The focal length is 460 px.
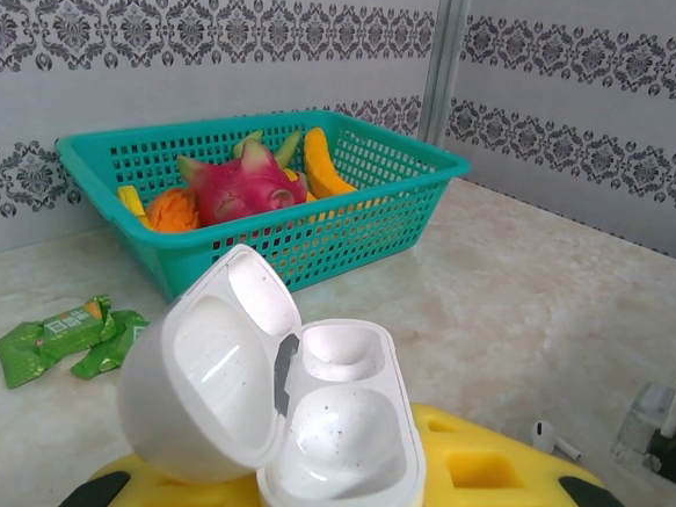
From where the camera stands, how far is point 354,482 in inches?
2.26

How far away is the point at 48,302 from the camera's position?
15.40 inches

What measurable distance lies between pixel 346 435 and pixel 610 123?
729mm

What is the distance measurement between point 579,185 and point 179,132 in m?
0.58

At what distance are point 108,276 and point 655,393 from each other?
429 millimetres

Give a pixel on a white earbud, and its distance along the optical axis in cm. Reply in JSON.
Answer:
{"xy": [551, 441], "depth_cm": 29.5}

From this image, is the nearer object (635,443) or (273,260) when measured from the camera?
(635,443)

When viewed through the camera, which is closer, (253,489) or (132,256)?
(253,489)

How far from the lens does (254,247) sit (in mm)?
359

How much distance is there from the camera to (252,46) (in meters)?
0.56

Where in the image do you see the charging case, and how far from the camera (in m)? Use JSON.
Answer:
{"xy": [342, 443], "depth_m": 0.065}

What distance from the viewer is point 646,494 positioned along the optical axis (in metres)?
0.28

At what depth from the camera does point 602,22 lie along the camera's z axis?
2.027 feet

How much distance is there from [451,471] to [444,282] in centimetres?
41.4

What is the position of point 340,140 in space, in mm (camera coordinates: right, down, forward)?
(3, -151, 618)

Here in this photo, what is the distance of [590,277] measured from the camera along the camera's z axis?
50.5 cm

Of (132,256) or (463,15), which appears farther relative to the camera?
(463,15)

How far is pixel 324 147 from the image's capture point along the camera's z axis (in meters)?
0.56

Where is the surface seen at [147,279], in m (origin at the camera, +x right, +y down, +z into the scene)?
(-0.182, 0.024, 0.435)
